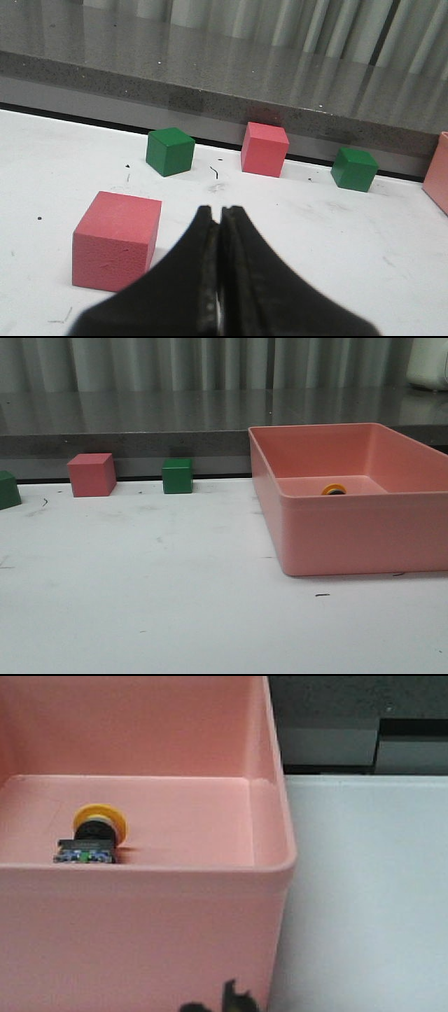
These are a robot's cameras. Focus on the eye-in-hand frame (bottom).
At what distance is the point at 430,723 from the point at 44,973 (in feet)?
1.40

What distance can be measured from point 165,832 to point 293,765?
17.1cm

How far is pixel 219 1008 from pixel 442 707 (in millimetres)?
361

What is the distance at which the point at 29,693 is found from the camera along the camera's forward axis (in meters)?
0.53

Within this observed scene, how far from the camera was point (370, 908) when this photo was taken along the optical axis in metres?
0.41

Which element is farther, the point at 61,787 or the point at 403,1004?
the point at 61,787

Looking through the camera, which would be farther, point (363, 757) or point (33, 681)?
point (363, 757)

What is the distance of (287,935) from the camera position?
0.39m

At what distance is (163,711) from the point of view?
1.778ft

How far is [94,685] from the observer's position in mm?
531

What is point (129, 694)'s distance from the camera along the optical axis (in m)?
0.54

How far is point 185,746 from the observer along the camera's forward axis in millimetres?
558

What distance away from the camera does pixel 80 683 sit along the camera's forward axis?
53.0cm

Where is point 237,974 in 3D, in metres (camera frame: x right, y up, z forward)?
(0.007, -0.063, 0.297)

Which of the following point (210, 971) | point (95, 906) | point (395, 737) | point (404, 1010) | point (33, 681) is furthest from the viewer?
point (395, 737)

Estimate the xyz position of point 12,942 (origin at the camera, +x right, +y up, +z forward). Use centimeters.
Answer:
(-9.8, -4.6, 28.6)

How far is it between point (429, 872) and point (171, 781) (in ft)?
0.78

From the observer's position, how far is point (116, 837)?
0.44 meters

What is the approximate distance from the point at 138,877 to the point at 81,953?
5.5 cm

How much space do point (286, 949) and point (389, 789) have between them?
246 mm

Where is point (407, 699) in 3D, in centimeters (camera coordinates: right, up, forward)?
(15.6, 12.2, 54.5)

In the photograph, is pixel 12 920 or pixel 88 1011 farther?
pixel 88 1011

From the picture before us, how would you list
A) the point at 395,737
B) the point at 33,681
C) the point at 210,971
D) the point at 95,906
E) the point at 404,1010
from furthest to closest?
the point at 395,737
the point at 33,681
the point at 404,1010
the point at 210,971
the point at 95,906
